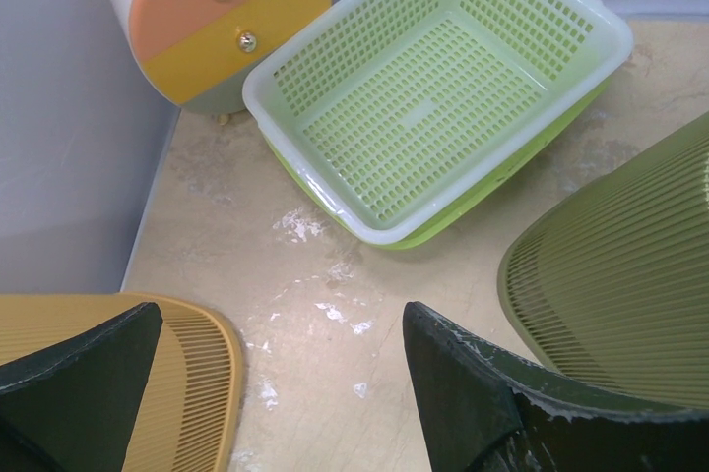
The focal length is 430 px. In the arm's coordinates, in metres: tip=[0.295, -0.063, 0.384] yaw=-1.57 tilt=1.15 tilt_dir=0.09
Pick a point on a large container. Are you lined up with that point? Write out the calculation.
Large container: at (607, 272)
Going straight down, the gripper lands at: (357, 352)
Offset right in the image ≈ 0.191 m
Offset up in the image ≈ 0.046 m
Image right, in the arm's axes = (cos(yaw), sin(yaw)) = (cos(-1.57), sin(-1.57)) = (0.001, -1.000)
Image up, in the arm's axes = (-sin(yaw), cos(yaw)) = (1.000, 0.001)
Move = offset right × image right + offset up × image up = 0.191 × (0.001, -1.000) + 0.046 × (1.000, 0.001) = (0.046, -0.191) m
Goal = tip + move = (0.295, -0.063) + (0.046, -0.191) = (0.341, -0.254) m
Distance to move = √(0.046² + (-0.191)²) = 0.196 m
Lined up (within 0.02 m)? 0.196 ≥ 0.02, so no
